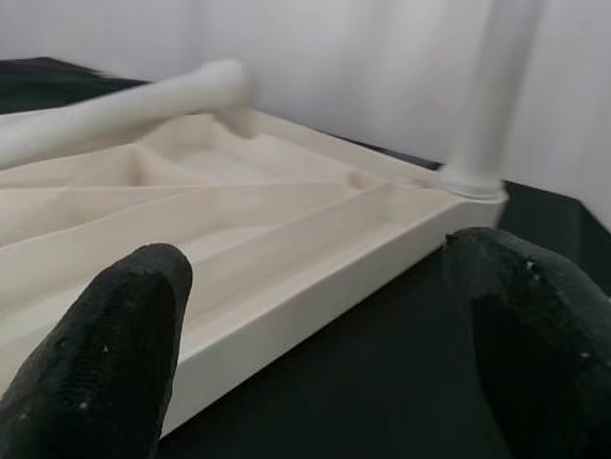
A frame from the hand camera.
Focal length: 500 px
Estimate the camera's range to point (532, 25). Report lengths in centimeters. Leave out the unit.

34.1

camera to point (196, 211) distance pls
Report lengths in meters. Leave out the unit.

0.315

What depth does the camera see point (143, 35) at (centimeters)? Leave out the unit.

72.7

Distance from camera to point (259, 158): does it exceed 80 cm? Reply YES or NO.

NO

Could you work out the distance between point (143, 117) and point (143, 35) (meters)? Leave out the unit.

0.347

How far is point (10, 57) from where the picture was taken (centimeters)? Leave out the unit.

85.4

